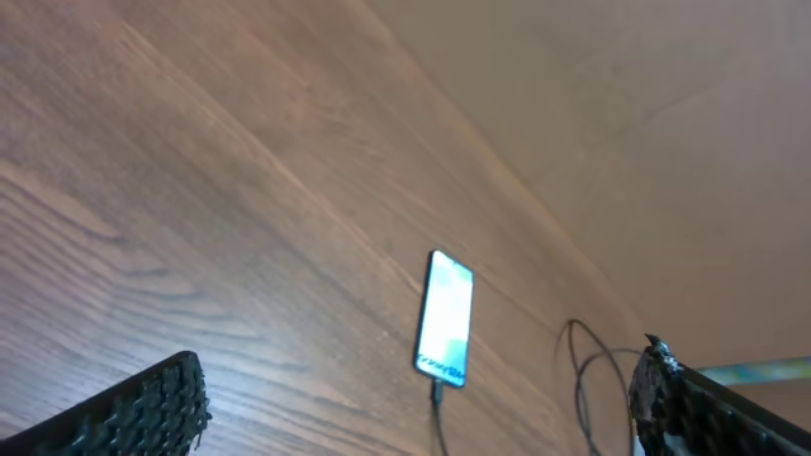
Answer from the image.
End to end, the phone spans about 6 inches.
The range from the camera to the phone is 19 inches.
